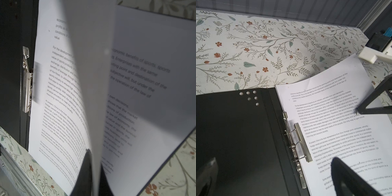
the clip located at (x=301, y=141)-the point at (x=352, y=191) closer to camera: point at (x=352, y=191)
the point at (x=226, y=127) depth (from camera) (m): 0.197
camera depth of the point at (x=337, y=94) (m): 0.311
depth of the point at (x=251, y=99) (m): 0.243
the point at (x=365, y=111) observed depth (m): 0.273
